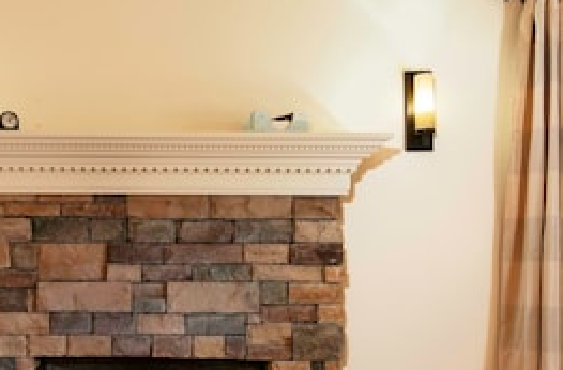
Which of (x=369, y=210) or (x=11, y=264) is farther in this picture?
(x=369, y=210)

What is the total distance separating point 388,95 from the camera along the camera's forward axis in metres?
2.60

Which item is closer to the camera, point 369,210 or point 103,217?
point 103,217

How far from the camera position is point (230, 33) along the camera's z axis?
246 cm

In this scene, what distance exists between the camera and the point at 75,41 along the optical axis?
2301mm

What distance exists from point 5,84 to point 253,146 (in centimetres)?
104

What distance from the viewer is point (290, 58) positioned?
8.25ft

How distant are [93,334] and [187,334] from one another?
0.36 m

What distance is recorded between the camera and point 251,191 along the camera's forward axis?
2.24 meters

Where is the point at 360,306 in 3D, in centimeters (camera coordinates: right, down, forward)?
(30, 52, 246)

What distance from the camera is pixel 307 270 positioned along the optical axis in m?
2.29

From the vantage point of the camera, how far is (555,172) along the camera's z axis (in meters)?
2.57

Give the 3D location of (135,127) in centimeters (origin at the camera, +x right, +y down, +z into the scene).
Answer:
(-60, -23, 231)

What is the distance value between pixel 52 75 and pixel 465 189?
177cm

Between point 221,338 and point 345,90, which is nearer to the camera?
point 221,338

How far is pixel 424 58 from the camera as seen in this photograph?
8.71ft

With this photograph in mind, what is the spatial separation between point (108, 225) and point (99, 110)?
0.49 meters

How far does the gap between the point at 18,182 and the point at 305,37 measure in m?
1.31

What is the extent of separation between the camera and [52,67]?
2263 millimetres

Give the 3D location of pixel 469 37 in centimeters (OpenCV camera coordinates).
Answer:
(72, -58, 271)

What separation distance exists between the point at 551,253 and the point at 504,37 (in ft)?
3.00
